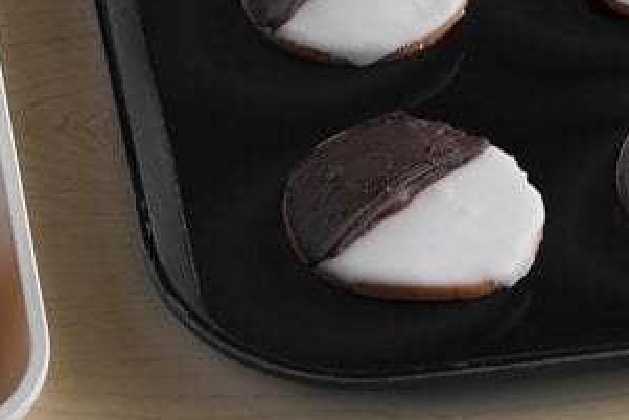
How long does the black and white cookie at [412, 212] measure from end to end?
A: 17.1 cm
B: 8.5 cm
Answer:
B
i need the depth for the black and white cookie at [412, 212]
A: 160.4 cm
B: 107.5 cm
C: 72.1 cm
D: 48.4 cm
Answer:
B
